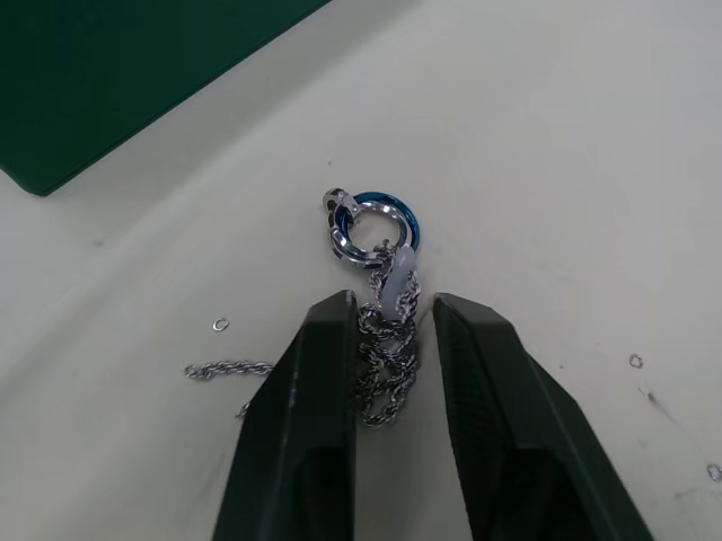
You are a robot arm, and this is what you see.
1. camera to the spot at pixel <81, 463> distance pls
3.5 inches.
2. The spot at pixel <282, 140> nearer to the lens than the spot at pixel <220, 300>? (Y/N)
N.
3. How far into the scene is the spot at pixel <119, 245>, counting from the camera?
4.3 inches.
4. How far back from the lens is the spot at pixel <103, 183>?
4.7 inches.
5. Is the spot at pixel <301, 165> more distant from the camera than 2 inches? (Y/N)
Y.
